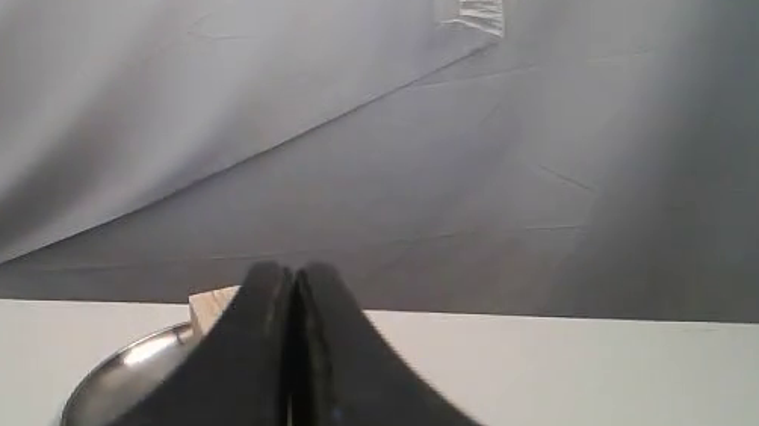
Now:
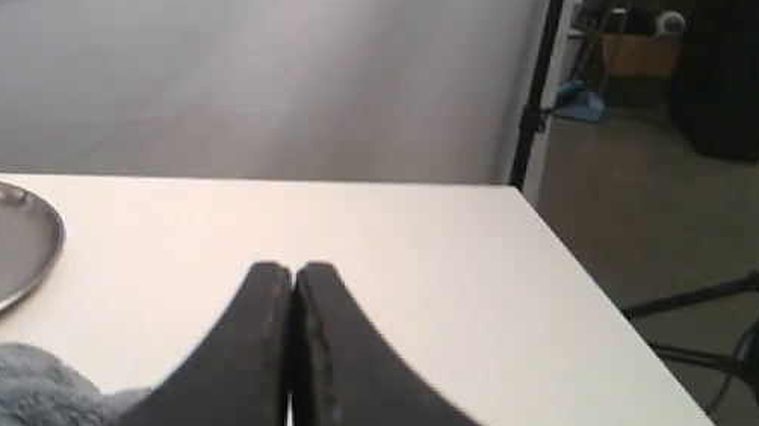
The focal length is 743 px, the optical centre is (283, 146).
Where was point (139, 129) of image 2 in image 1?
[430, 246]
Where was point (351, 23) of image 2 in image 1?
[651, 128]
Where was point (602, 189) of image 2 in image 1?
out of view
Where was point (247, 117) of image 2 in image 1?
[540, 231]
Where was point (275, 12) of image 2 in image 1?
[563, 124]
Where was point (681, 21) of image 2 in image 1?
out of view
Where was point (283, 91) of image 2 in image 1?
[578, 203]
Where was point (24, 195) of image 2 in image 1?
hidden
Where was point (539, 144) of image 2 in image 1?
out of view
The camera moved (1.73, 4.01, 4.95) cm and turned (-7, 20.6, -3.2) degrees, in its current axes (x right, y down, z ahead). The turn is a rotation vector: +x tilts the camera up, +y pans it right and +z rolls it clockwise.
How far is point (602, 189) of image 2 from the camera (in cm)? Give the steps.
Same point in image 1: out of view, so can't triangulate
Depth by eye ≈ 248.3 cm
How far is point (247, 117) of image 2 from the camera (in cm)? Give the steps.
Same point in image 1: (540, 231)
Lens distortion: small
With the camera's turn undone = (540, 231) rotated by (7, -20.6, 3.2) degrees = (260, 143)
Disparity in y = 143 - 117 = 26 px
Pixels from centre = 143 - 146 = -3 px
Depth = (focal length · move down - pixels from centre · move ahead) / disparity = (743 · 4.01 - (-3) · 4.95) / 26 = (2979.43 - (-14.85)) / 26 = 2994.28 / 26 = 115.2 cm
